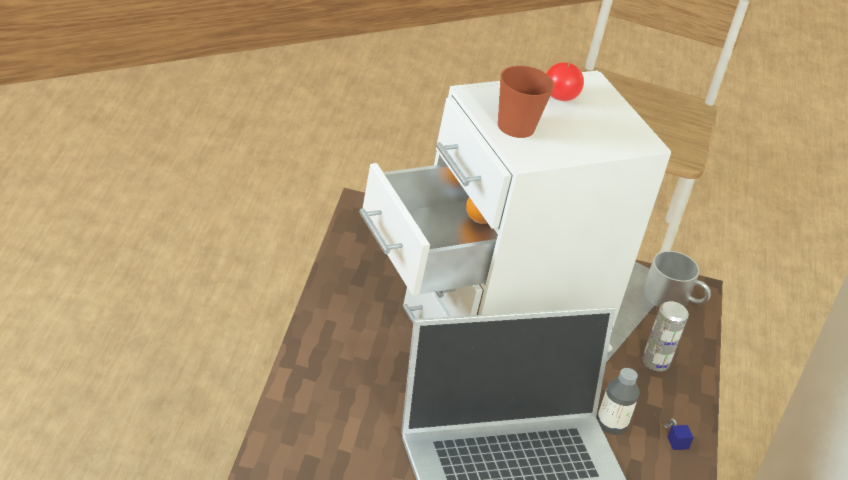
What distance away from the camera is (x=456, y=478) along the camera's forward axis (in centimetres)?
239.2

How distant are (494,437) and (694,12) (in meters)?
2.164

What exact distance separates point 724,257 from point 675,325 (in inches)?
80.66

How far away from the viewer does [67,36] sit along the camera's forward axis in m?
4.692

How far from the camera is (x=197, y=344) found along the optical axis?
12.824ft

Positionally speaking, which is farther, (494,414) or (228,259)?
(228,259)

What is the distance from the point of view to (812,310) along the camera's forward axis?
4468 millimetres

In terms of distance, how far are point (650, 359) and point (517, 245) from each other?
465 millimetres

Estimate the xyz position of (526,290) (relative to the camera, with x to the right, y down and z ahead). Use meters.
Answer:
(0.172, 0.085, 2.448)

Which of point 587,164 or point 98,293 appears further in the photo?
point 98,293

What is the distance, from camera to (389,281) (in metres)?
2.772

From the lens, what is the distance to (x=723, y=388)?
412.1 centimetres

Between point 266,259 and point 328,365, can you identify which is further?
point 266,259

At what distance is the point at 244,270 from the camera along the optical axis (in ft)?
13.700

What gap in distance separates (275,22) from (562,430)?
9.442ft

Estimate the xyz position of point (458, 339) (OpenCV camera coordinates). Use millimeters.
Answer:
(57, 164, 2396)

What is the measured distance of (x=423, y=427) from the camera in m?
2.457

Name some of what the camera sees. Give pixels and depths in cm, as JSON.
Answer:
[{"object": "laptop", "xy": [509, 396], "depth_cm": 248.2}, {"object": "block", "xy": [680, 437], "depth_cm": 252.7}]
